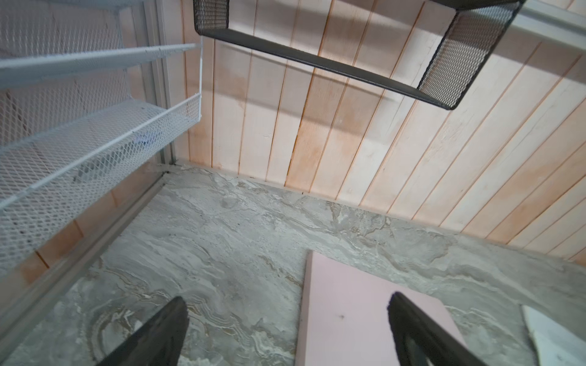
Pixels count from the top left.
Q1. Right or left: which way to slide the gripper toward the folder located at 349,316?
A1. Looks like right.

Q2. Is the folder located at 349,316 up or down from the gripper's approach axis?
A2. Go down.

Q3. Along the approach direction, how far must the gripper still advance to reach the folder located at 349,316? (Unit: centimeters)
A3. About 12.3 cm along the axis.

